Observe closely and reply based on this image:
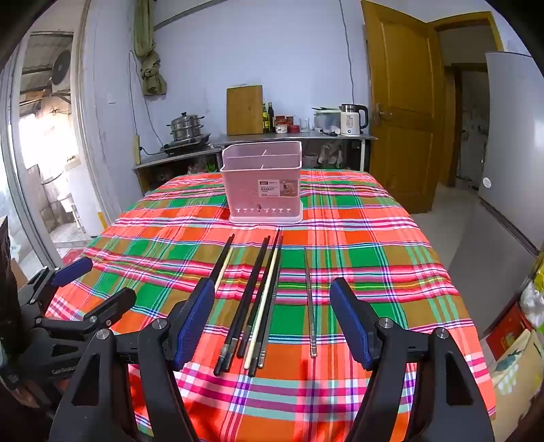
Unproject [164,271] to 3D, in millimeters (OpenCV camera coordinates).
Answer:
(-173, 70, 306)

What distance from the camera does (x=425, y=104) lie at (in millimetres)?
1176

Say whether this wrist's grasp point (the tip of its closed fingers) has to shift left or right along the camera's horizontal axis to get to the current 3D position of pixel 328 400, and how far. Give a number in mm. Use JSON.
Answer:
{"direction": "right", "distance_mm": 50}

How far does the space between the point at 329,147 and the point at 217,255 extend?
1.567 meters

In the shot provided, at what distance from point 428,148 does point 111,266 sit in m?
2.184

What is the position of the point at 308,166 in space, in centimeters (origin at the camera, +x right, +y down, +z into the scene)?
(31.5, -51.9, 169.3)

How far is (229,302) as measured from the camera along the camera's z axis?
250mm

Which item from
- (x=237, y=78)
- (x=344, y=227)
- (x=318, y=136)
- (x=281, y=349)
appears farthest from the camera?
(x=237, y=78)

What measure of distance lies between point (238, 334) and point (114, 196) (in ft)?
4.859

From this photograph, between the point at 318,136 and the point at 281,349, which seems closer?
the point at 281,349

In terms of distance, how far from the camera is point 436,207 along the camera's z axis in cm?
181.2

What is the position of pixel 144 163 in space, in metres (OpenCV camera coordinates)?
(-0.988, -0.509, 1.366)

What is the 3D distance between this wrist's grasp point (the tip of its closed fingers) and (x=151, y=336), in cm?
8.1

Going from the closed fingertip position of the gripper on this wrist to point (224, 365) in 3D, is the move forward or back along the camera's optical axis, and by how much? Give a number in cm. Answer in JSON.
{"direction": "forward", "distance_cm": 4.6}

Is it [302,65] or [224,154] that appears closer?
[224,154]

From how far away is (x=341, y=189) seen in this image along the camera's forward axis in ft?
1.612

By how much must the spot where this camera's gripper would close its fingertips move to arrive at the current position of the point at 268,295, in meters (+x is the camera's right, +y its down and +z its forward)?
(-0.004, 0.049, 0.125)

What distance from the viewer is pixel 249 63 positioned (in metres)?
1.376

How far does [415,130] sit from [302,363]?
1905 millimetres

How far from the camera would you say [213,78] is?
56.55 inches

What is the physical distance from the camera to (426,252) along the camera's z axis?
0.272m

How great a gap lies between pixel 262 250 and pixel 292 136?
124.8 cm

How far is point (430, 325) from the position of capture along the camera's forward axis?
172mm

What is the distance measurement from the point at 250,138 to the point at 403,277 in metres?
1.386

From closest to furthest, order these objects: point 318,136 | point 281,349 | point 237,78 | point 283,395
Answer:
1. point 283,395
2. point 281,349
3. point 318,136
4. point 237,78

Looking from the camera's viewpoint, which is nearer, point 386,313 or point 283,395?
point 283,395

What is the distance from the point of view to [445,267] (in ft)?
3.616
